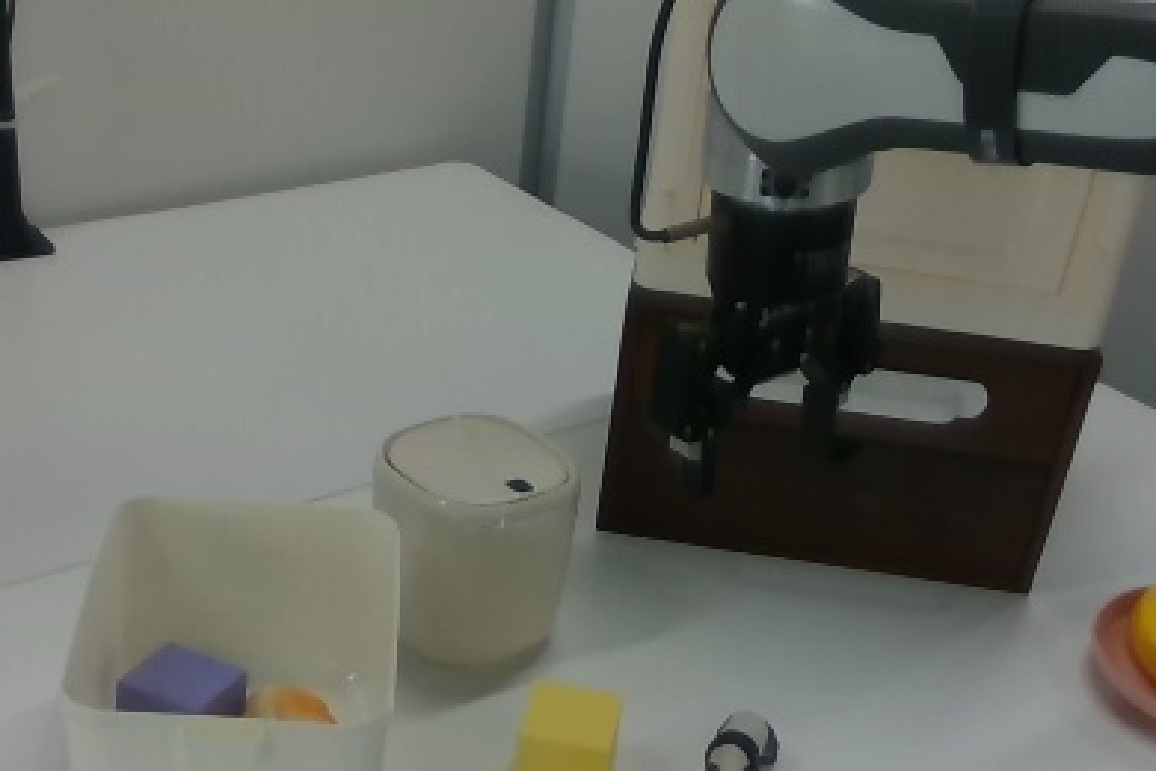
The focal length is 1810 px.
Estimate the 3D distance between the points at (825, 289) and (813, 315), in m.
0.045
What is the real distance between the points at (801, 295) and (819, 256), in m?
0.021
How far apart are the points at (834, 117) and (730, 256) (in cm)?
19.1
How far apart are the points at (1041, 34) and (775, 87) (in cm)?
11.4
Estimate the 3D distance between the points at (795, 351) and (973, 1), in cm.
30.6
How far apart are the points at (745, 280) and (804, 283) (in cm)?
3.0
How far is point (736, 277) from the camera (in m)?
0.926
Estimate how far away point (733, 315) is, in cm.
93.7
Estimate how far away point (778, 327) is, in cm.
95.8
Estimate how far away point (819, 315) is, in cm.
97.3
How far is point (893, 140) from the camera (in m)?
0.731
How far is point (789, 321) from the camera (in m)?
0.961
